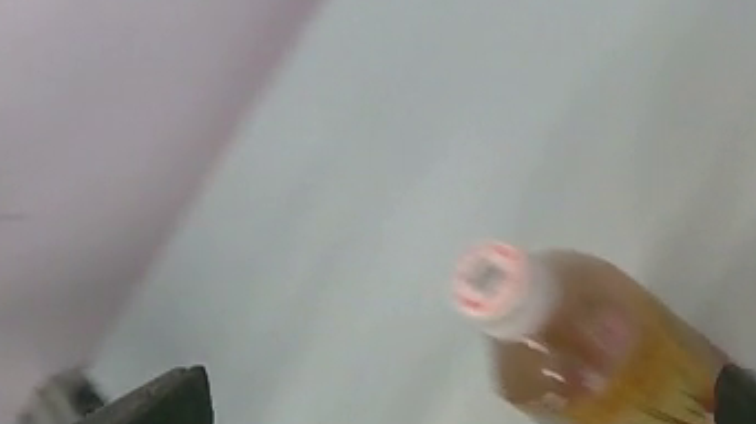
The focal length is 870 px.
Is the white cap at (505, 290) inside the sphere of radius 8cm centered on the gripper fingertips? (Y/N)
N.
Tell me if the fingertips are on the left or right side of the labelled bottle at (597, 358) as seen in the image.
Left.
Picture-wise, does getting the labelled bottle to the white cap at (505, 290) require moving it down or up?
Up.
